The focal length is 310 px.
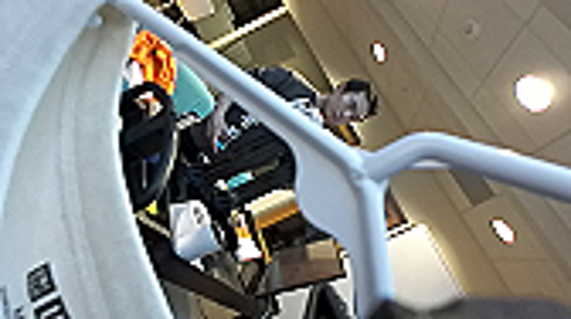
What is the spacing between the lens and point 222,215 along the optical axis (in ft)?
4.600

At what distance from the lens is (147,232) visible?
2.654 ft

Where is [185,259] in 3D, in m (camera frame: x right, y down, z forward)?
(-0.280, 0.267, 0.886)

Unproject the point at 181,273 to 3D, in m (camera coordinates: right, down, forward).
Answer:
(-0.290, 0.308, 0.887)

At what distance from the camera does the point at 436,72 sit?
9.329 ft

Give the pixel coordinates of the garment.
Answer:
(59, 171)

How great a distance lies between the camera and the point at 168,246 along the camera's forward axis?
85.8cm

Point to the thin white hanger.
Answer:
[341, 161]

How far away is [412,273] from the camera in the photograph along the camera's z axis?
208.9 cm

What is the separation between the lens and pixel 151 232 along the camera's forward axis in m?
0.824

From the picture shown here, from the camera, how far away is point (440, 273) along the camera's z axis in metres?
2.060

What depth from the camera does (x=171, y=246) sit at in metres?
0.865
